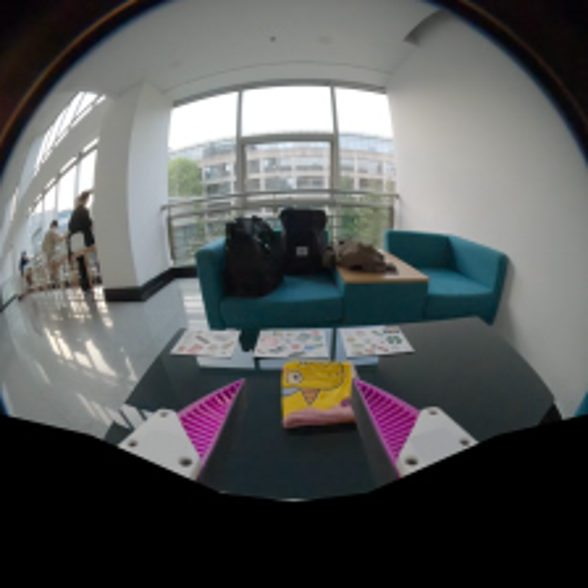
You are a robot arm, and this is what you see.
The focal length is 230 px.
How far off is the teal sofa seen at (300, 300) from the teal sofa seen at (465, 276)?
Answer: 1263 millimetres
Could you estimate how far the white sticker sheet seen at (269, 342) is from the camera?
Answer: 685 millimetres
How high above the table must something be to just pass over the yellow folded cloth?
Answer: 34 millimetres
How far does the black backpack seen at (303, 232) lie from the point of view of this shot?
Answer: 1403 millimetres
